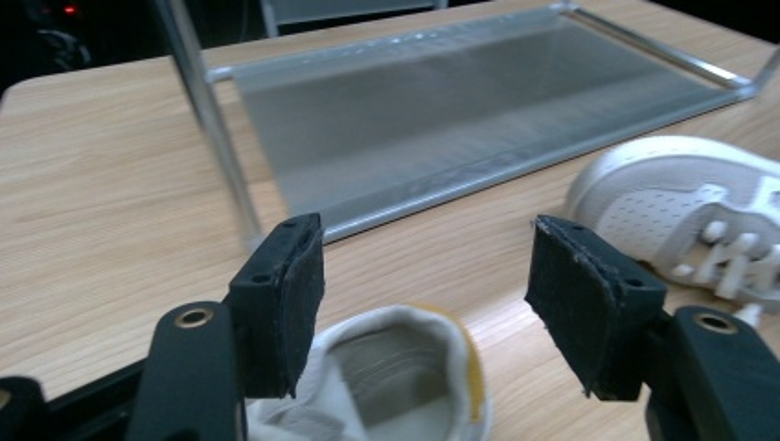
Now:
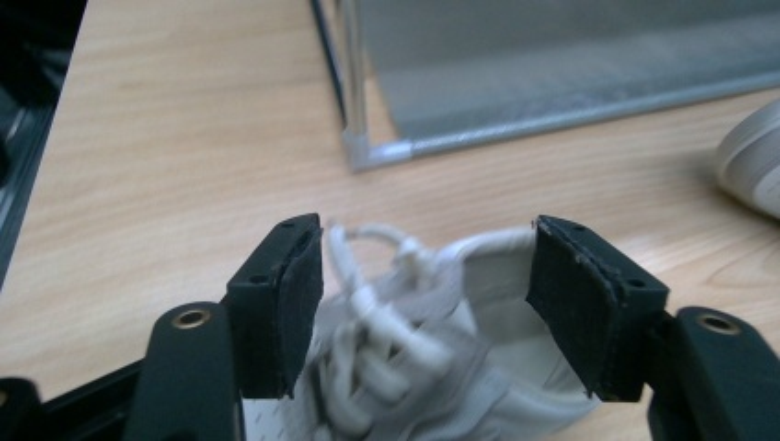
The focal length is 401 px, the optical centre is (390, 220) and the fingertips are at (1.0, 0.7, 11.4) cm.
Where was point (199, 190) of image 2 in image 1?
[100, 311]
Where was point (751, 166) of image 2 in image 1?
[589, 212]
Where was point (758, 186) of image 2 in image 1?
[599, 226]
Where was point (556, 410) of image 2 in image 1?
out of view
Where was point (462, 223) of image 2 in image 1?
[360, 303]
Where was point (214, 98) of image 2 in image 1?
[117, 218]
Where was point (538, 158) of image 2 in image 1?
[424, 232]
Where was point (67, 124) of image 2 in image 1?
out of view
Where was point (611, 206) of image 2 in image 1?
[491, 266]
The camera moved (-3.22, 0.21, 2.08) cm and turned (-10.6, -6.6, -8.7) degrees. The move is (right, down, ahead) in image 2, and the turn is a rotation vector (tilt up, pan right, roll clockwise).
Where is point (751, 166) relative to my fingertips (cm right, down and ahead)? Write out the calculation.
Match in image 1: (589, 212)
Lens distortion: small
With the camera's turn undone = (589, 212) rotated by (10.6, 6.6, 8.7) degrees = (658, 171)
Parallax in x = 658 − 751 = -93 px
Pixels from centre = 658 − 390 = 268 px
Depth = (focal length × move right − pixels from centre × move ahead) ÷ parallax = (401 × (-3.22) − 268 × 2.08) ÷ (-93) = (-1291.22 − 557.44) ÷ (-93) = -1848.66 ÷ (-93) = 19.9 cm
Right of the camera ≈ 18.1 cm
Down from the camera ≈ -2.7 cm
Offset = (right, down, depth) − fingertips = (18.1, -2.7, 19.9) − (1.0, 0.7, 11.4) = (17.1, -3.4, 8.5) cm
Between the fingers? no
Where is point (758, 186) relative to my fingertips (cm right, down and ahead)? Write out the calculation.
Match in image 1: (599, 226)
Lens distortion: small
With the camera's turn undone = (599, 226) rotated by (10.6, 6.6, 8.7) degrees = (666, 187)
Parallax in x = 666 − 758 = -92 px
Pixels from centre = 666 − 390 = 276 px
Depth = (focal length × move right − pixels from centre × move ahead) ÷ parallax = (401 × (-3.22) − 276 × 2.08) ÷ (-92) = (-1291.22 − 574.08) ÷ (-92) = -1865.3 ÷ (-92) = 20.3 cm
Right of the camera ≈ 18.9 cm
Down from the camera ≈ -1.8 cm
Offset = (right, down, depth) − fingertips = (18.9, -1.8, 20.3) − (1.0, 0.7, 11.4) = (17.9, -2.5, 8.9) cm
Between the fingers? no
